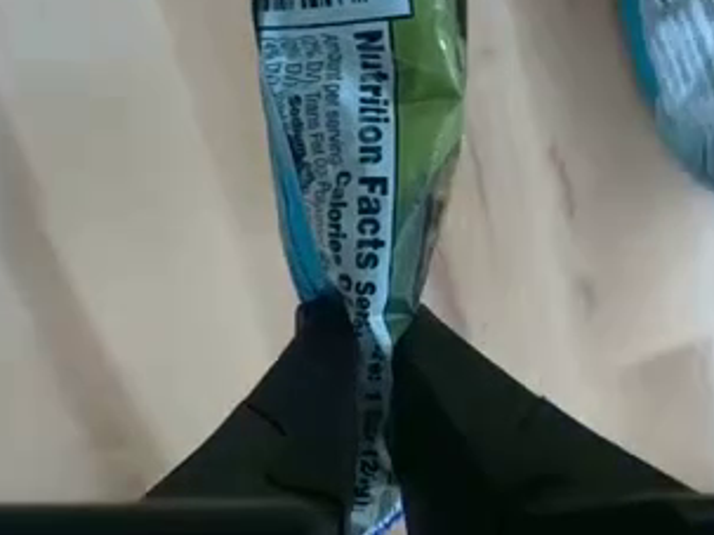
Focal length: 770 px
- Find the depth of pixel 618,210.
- 22.9 cm
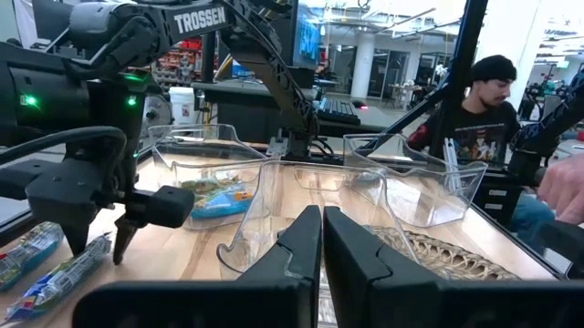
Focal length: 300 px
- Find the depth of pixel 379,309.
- 5.3 cm
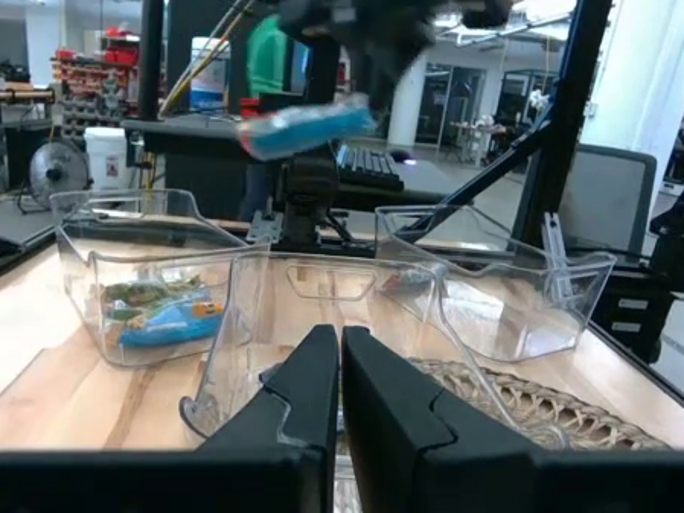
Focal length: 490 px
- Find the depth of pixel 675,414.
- 52.1 cm
